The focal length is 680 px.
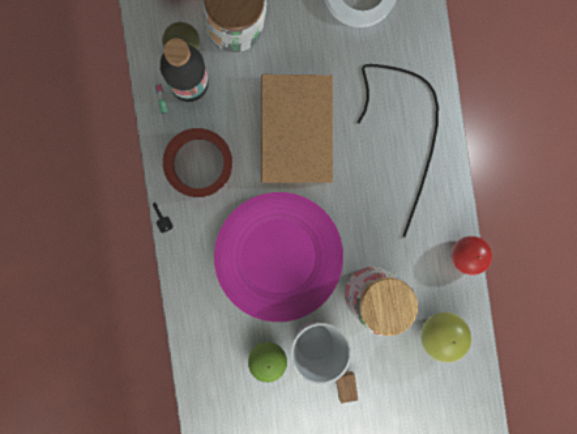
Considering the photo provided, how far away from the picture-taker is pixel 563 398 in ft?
6.005

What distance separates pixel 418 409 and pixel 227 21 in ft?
2.172

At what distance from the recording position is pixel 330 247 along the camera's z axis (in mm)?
1055

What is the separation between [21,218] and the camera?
1701 millimetres

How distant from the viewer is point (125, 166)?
1718mm

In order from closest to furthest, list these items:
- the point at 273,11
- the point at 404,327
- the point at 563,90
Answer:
the point at 404,327 → the point at 273,11 → the point at 563,90

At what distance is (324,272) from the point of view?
1056 millimetres

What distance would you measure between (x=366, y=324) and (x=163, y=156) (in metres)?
0.381

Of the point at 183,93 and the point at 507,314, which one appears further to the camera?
the point at 507,314

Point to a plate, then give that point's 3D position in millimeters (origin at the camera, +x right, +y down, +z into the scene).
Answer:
(278, 256), at (-15, 62, 1057)

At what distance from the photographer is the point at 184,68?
2.798 ft

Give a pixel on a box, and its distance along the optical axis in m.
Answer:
[296, 128], 1.026 m

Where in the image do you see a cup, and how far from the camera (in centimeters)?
(320, 353), 106.7 centimeters

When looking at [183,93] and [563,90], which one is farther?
[563,90]

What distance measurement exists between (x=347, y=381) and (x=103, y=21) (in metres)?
1.137

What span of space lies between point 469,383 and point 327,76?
535mm

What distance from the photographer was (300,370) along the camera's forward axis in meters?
0.996

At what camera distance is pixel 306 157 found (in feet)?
3.375

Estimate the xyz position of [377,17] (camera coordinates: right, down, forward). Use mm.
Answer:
(139, -309, 1037)

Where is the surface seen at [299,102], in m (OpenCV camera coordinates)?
(0.017, -0.174, 1.025)
